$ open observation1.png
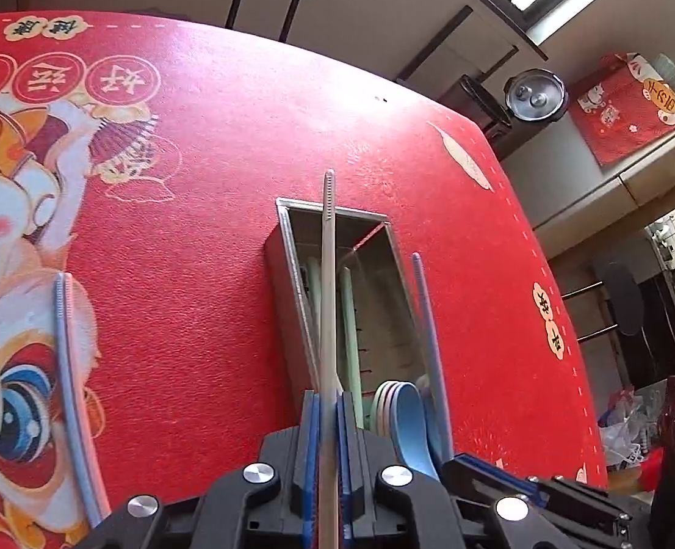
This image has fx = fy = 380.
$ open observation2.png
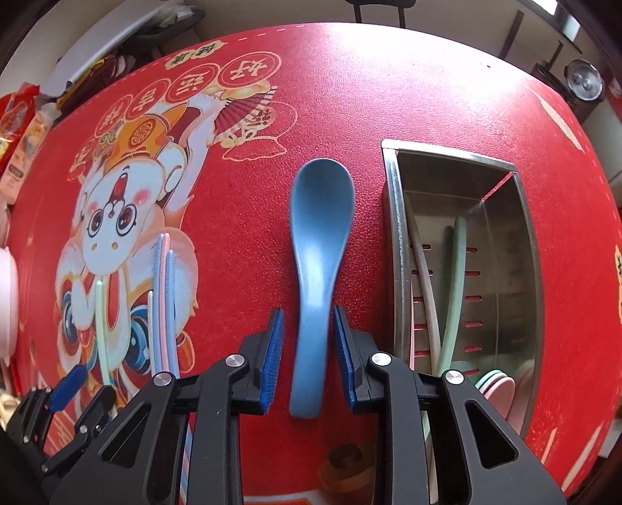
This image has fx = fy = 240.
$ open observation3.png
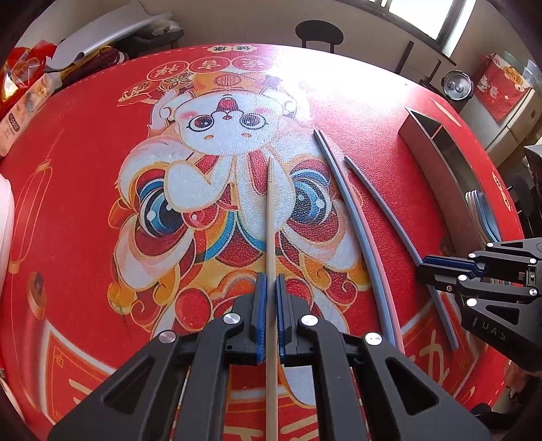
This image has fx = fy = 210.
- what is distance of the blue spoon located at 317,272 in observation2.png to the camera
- 0.124 metres
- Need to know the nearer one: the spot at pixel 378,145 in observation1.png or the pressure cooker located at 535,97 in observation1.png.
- the spot at pixel 378,145 in observation1.png
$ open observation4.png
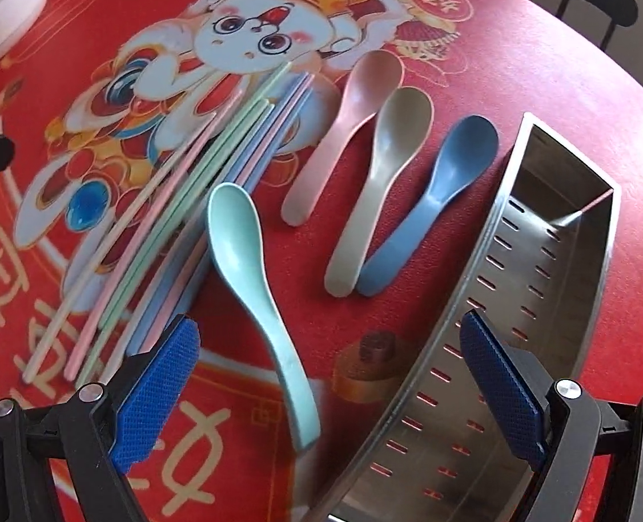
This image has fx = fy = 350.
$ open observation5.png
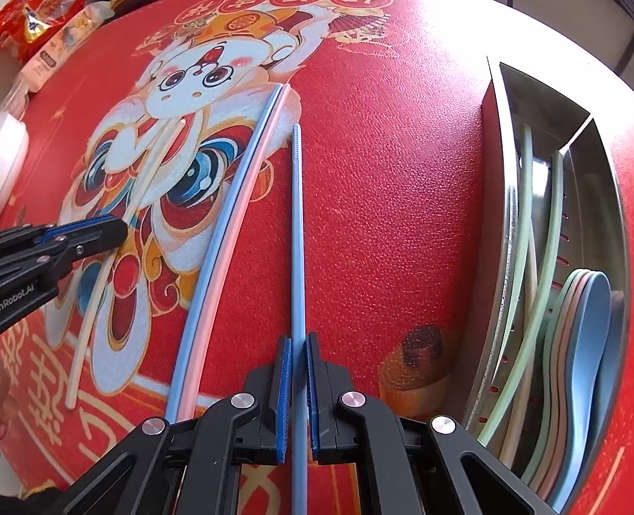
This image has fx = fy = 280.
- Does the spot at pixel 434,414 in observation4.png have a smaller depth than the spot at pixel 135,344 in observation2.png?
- no
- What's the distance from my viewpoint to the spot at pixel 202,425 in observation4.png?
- 0.169 metres
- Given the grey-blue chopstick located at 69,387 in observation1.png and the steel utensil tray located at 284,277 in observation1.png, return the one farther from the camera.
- the steel utensil tray
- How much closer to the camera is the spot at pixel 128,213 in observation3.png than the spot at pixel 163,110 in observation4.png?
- 0.080 metres
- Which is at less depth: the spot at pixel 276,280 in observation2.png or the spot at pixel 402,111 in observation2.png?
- the spot at pixel 276,280 in observation2.png
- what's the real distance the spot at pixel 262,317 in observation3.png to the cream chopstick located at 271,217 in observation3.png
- 0.082 metres
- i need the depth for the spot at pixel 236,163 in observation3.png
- 0.170 metres
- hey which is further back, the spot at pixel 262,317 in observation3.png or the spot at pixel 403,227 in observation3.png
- the spot at pixel 403,227 in observation3.png
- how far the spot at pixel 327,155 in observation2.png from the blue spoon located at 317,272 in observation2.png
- 0.087 metres
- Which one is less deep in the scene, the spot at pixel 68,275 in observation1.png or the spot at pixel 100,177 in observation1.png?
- the spot at pixel 68,275 in observation1.png
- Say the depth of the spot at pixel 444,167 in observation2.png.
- 0.115 metres
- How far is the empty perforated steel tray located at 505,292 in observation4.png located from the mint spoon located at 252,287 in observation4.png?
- 0.152 metres
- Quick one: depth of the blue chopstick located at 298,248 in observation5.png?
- 0.137 metres
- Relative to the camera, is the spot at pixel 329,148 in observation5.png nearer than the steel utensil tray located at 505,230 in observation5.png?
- no
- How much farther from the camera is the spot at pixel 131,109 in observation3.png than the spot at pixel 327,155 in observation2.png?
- 0.037 metres
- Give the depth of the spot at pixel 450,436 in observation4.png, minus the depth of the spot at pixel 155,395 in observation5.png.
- 0.049 metres
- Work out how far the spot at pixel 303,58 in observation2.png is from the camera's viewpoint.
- 0.195 metres
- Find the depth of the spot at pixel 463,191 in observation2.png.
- 0.134 metres
